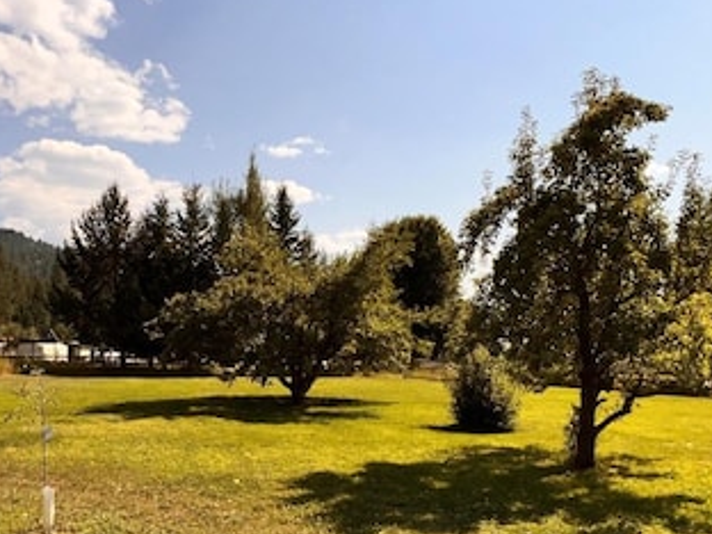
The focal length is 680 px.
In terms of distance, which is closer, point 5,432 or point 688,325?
point 688,325

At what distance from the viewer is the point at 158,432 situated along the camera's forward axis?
16.0 metres

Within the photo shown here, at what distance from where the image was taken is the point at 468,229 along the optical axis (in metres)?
14.3

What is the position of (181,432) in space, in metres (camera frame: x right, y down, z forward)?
(-4.36, 4.10, 16.14)

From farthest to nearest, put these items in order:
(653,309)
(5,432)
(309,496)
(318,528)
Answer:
(5,432) > (653,309) > (309,496) > (318,528)

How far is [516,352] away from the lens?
14.1 m

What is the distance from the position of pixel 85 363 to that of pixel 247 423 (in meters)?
33.5

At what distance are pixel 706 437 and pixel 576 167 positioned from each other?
9.84 m

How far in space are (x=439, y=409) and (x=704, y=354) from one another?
48.1ft

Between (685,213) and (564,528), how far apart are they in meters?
6.88

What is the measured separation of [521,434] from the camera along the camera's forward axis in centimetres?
1904

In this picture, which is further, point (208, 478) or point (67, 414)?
point (67, 414)

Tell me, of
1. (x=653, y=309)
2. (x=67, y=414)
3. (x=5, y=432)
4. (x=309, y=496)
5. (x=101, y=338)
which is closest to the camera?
(x=309, y=496)

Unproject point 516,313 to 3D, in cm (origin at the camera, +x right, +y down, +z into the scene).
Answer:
(295, 98, 1389)

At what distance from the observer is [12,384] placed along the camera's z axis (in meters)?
29.9

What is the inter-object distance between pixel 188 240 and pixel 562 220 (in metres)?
38.9

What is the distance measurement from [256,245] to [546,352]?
14.6 m

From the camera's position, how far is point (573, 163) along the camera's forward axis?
1382 cm

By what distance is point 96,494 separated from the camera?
9.79 meters

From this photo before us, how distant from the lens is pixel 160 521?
8553 millimetres

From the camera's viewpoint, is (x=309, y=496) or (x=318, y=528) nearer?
(x=318, y=528)

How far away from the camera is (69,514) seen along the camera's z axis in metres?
8.61

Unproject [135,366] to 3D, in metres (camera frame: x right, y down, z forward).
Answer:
(-16.40, 7.33, 48.18)
